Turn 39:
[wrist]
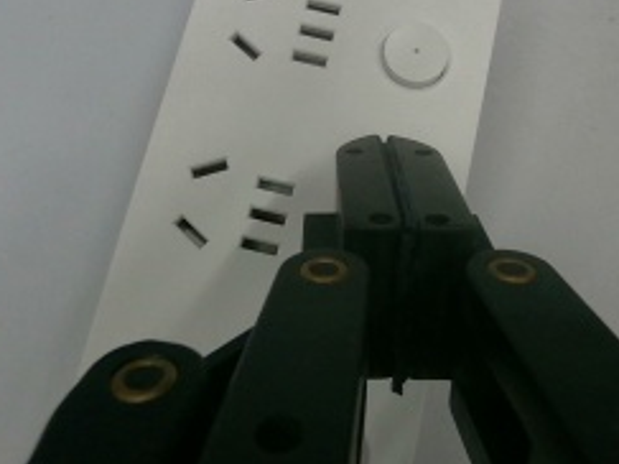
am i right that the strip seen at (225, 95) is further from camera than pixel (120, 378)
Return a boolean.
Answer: true
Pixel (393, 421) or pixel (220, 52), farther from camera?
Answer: pixel (220, 52)
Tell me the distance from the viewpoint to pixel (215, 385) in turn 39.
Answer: 67 millimeters
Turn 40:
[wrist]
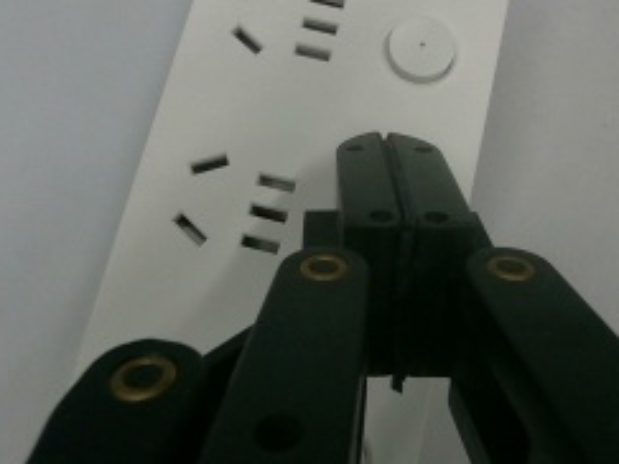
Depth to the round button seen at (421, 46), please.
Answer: 116 millimeters
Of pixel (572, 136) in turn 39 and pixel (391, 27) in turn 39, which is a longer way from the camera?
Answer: pixel (572, 136) in turn 39
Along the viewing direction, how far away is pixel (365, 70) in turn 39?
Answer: 120 millimeters
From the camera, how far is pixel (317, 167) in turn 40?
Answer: 114 millimeters
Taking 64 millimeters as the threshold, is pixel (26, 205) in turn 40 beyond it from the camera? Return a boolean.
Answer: true
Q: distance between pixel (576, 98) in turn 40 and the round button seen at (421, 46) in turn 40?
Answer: 57 millimeters
